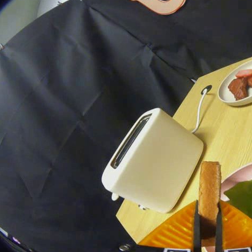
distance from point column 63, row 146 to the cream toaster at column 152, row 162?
777 mm.

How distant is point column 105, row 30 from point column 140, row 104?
644 mm.

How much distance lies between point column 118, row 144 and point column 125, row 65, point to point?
555 mm.

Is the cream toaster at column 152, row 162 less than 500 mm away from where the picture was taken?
Yep.

